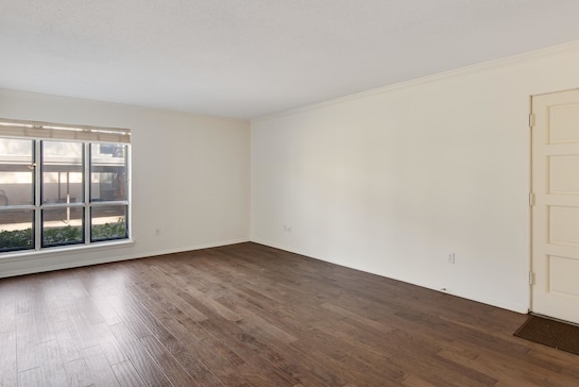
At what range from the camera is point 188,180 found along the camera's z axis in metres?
5.86

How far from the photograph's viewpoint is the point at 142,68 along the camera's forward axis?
343 centimetres

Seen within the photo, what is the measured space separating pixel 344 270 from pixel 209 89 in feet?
10.2

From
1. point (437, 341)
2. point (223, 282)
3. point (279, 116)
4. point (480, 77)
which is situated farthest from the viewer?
point (279, 116)

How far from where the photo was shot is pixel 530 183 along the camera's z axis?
10.4 feet

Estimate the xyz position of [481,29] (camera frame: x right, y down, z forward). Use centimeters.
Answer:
(153, -131, 258)

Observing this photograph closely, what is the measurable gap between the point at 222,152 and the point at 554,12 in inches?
201

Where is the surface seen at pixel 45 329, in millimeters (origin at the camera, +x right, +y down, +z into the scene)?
(-2152, 1189, 2873)

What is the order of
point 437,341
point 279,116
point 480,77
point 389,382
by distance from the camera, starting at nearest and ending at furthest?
point 389,382
point 437,341
point 480,77
point 279,116

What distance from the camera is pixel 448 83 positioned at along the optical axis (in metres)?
3.67

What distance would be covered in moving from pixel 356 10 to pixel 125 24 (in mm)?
1739

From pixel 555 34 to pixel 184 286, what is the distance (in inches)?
175

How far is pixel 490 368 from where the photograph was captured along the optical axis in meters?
2.31

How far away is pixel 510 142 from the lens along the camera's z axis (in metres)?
3.26

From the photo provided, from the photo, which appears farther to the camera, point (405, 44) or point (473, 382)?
point (405, 44)

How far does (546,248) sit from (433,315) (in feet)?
3.98

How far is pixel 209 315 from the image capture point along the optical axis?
3.19 meters

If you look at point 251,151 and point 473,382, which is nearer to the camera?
point 473,382

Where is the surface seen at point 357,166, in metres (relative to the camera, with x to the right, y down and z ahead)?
(0.97, -0.39, 4.69)

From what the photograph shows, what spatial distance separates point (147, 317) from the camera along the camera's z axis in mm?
3114

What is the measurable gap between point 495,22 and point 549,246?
2.08 m

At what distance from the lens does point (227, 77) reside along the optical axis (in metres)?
3.74
